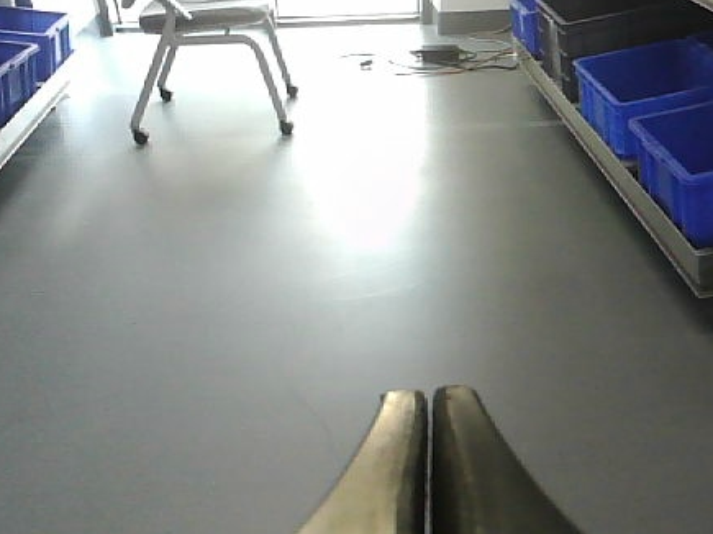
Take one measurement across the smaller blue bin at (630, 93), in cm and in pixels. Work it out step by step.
Real span ≈ 36.6 cm
Opposite edges: (587, 121), (703, 47)
Span in the image = √((703 − 587)² + (121 − 47)²) = 138 px
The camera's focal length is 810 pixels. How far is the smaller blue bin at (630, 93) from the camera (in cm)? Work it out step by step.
Depth = focal length × real span ÷ span in the image = 810 × 36.6 ÷ 138 = 214.8 cm
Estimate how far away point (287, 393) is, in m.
1.646
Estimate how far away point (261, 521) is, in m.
1.351
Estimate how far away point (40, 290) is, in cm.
204.0
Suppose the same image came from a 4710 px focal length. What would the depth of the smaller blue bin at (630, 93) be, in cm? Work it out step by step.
Depth = focal length × real span ÷ span in the image = 4710 × 36.6 ÷ 138 = 1249.2 cm
